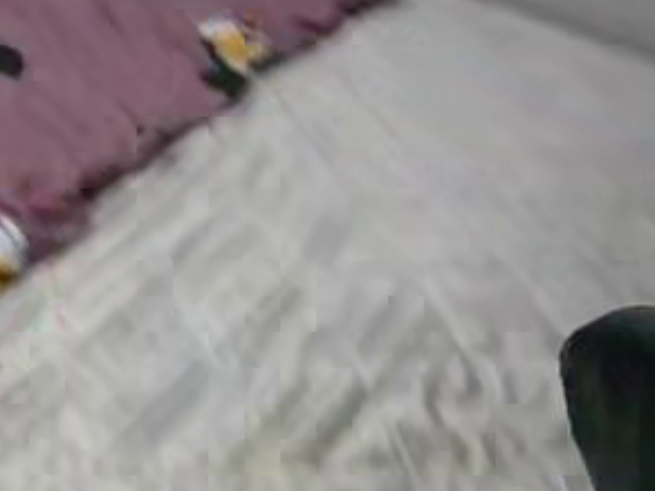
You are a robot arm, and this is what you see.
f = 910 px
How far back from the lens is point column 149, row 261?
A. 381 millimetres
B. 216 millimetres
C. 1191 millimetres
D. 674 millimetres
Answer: D. 674 millimetres
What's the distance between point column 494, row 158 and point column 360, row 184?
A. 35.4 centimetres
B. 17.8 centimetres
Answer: B. 17.8 centimetres
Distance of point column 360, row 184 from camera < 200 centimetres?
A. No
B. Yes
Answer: B. Yes
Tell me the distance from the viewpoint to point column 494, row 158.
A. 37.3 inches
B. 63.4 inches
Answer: A. 37.3 inches
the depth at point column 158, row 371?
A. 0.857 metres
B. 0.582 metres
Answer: B. 0.582 metres
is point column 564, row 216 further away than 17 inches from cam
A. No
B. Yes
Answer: B. Yes
